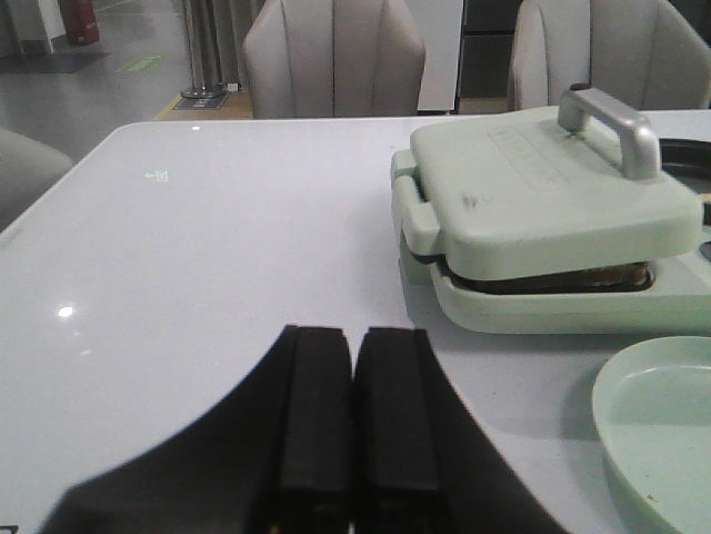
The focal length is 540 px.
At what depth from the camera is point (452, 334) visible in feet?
1.371

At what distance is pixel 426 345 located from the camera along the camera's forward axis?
0.355 feet

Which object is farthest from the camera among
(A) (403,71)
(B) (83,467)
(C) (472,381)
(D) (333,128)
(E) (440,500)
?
(A) (403,71)

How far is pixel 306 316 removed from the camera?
1.461 ft

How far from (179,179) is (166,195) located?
4.6 centimetres

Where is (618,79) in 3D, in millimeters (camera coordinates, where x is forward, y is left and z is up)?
(1340, -639, 397)

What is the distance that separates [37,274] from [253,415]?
0.502 m

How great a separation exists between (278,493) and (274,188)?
610 millimetres

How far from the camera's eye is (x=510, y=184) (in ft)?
1.328

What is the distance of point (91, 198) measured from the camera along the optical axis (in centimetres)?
64.6

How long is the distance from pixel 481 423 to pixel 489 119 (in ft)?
0.994

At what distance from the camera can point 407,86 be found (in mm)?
1461

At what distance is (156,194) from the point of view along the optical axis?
65.8 centimetres

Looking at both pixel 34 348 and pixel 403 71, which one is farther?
pixel 403 71

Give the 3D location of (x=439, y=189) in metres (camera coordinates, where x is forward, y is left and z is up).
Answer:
(0.419, -0.064, 0.041)

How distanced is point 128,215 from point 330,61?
1069mm

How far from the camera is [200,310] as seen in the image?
45.3 centimetres

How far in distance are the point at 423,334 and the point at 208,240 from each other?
473mm

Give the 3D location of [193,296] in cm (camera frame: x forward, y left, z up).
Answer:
(47.1, 14.0, -4.7)

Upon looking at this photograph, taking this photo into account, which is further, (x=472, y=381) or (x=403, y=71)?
(x=403, y=71)

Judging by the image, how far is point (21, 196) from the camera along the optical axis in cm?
68.0

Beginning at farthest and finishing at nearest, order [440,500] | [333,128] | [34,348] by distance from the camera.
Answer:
[333,128]
[34,348]
[440,500]
